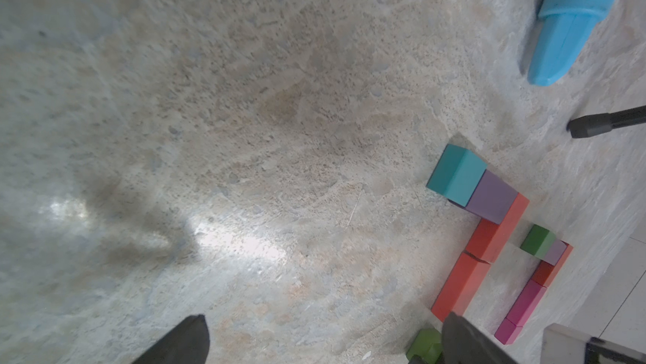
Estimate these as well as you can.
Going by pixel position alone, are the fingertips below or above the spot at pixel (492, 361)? above
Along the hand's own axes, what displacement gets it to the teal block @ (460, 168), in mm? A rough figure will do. 82 millimeters to the right; 24 millimeters up; 78 millimeters forward
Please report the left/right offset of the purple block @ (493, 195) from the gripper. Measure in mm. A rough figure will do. 121 millimeters to the right
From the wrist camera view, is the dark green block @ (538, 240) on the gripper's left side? no
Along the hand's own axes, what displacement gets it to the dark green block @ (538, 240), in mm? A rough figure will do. 227 millimeters to the right; 88 millimeters down; 152 millimeters forward
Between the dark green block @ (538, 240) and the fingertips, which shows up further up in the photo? the dark green block @ (538, 240)
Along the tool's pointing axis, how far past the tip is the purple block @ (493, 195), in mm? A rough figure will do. around 96 millimeters
